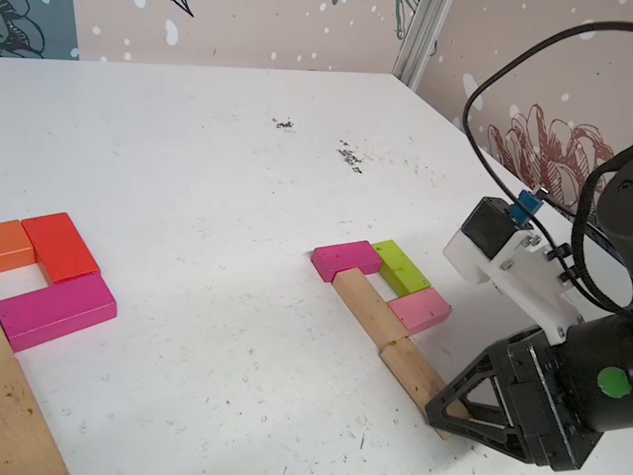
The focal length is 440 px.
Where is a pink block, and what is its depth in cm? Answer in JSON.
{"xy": [72, 305], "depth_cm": 27.7}
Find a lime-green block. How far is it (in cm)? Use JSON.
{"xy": [400, 272], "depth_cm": 41.1}
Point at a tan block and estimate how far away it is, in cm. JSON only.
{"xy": [33, 472], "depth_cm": 21.1}
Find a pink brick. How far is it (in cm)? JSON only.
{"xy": [335, 259], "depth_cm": 39.0}
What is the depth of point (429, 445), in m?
0.311
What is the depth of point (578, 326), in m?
0.257
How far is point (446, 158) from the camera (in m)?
0.650
